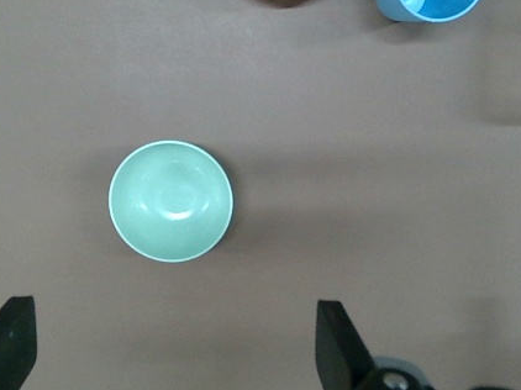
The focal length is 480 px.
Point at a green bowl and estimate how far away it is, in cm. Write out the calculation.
Position in the image: (172, 196)
Edge pixels: (127, 157), (214, 245)
Apparent size = sqrt((214 - 127)**2 + (245 - 157)**2) = 124 px
Physical size ~ 13.9 cm
Depth = focal length * physical size / apparent size = 480 * 13.9 / 124 = 53.8 cm
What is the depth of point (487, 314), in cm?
56.8
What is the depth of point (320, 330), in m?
0.141
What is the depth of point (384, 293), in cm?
57.1
